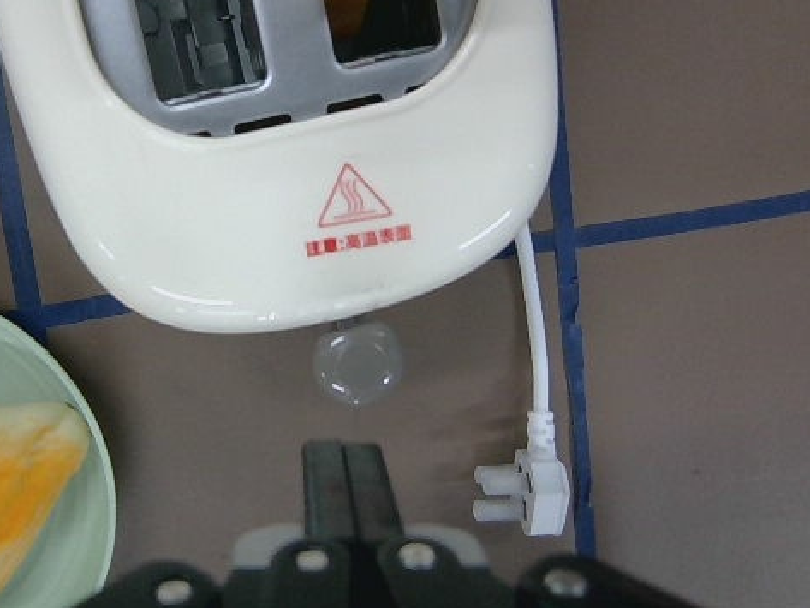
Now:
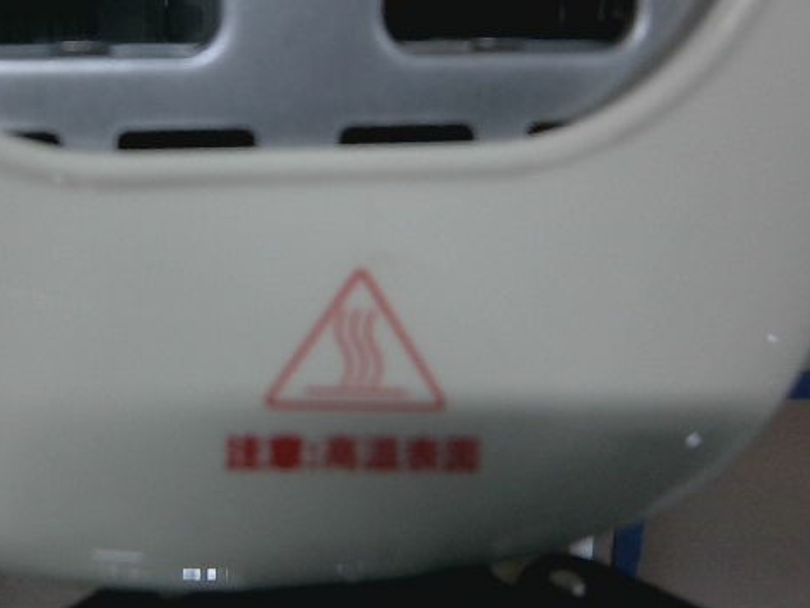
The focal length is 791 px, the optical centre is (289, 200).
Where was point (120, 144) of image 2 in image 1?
[236, 131]
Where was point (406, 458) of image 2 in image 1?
[380, 238]
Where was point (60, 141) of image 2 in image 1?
[211, 134]
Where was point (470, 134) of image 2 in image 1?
[381, 98]
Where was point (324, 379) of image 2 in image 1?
[340, 211]
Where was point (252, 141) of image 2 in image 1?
[290, 119]
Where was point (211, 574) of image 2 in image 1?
[308, 308]
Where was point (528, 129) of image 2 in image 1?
[406, 91]
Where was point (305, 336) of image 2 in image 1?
[328, 195]
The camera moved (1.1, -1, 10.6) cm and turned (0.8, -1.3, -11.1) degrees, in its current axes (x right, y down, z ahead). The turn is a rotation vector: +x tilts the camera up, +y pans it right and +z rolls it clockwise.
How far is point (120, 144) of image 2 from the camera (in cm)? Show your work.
Match in image 1: (236, 131)
Lens distortion: small
With the camera's turn undone = (236, 131) rotated by (-0.8, 1.3, 11.1) degrees = (267, 135)
Shift in x = 267 − 120 = 147 px
Pixels from centre = 267 − 289 = -22 px
Depth = (focal length × move right − pixels from centre × move ahead) ÷ shift = (791 × 1.1 − (-22) × 10.6) ÷ 147 = (870.1 − (-233.2)) ÷ 147 = 1103.3 ÷ 147 = 7.5 cm
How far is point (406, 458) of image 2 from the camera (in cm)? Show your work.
Match in image 1: (380, 238)
Lens distortion: small
With the camera's turn undone = (380, 238) rotated by (-0.8, 1.3, 11.1) degrees = (388, 268)
Shift in y = 268 − 458 = -190 px
Pixels from centre = 268 − 200 = 68 px
Depth = (focal length × move down − pixels from centre × move ahead) ÷ shift = (791 × (-1) − 68 × 10.6) ÷ (-190) = (-791 − 720.8) ÷ (-190) = -1511.8 ÷ (-190) = 8.0 cm
